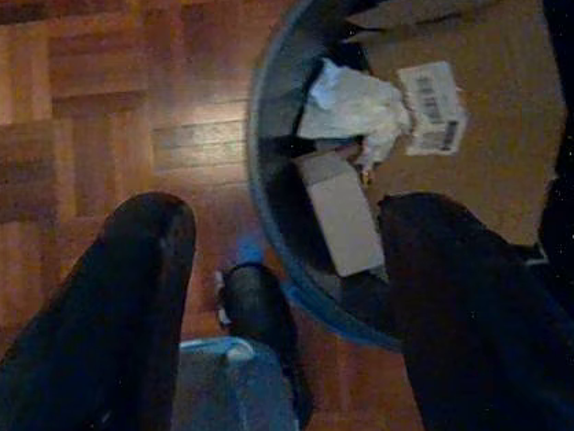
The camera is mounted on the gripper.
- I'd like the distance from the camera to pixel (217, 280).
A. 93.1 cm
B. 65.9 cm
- B
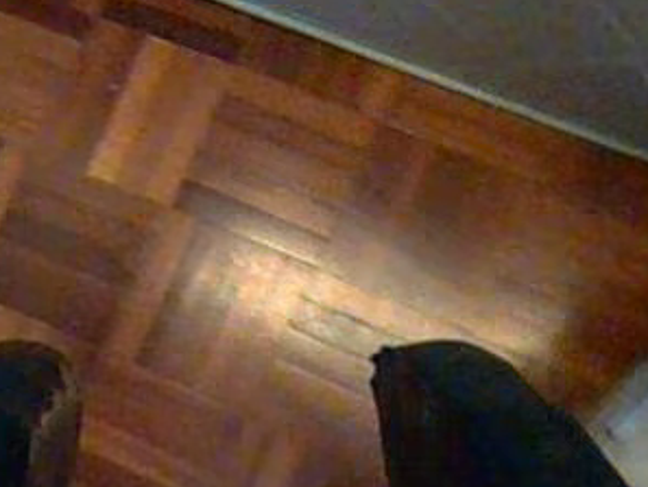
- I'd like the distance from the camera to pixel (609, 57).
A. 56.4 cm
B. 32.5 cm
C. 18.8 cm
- A
